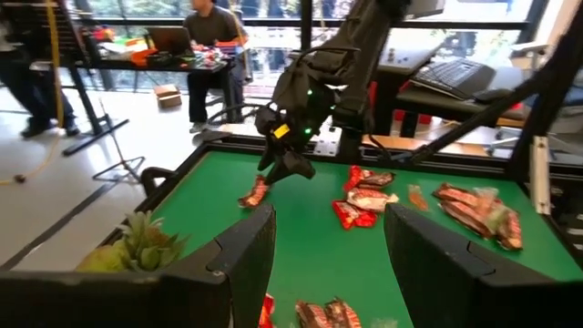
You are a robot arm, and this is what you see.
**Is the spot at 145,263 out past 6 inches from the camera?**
yes

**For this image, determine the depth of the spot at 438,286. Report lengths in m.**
0.07 meters

